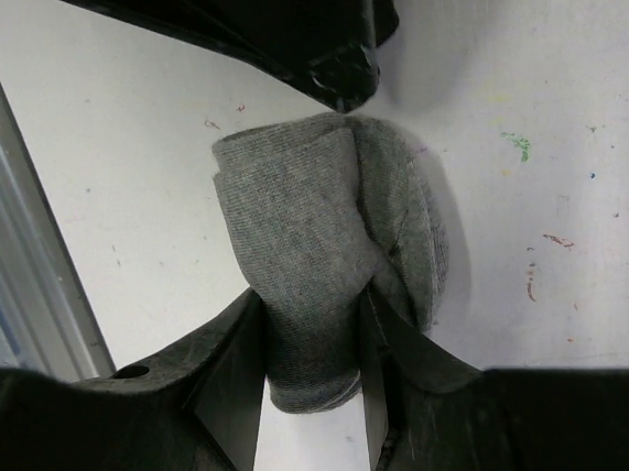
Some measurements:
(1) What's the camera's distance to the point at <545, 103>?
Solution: 117 millimetres
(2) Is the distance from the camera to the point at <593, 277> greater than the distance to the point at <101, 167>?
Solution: no
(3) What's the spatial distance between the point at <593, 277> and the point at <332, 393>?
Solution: 87 millimetres
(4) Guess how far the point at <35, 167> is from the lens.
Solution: 212 millimetres
